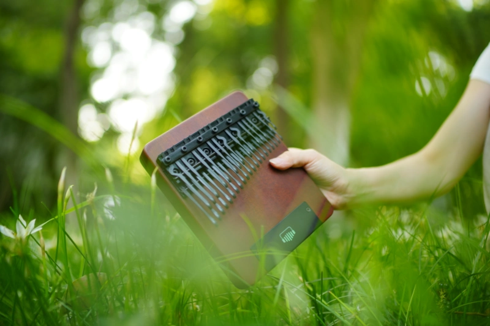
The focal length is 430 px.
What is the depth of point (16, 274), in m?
0.40
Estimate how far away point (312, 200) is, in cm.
53.6
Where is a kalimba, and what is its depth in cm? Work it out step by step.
Position in the image: (236, 187)
Edge pixels: (184, 121), (287, 253)
Size in the image = sqrt((287 - 184)^2 + (253 - 121)^2) = 167 px
Physical size: about 19.0 cm
Distance from the camera = focal length * physical size / size in the image = 430 * 19.0 / 167 = 48.9 cm
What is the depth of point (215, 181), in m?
0.48
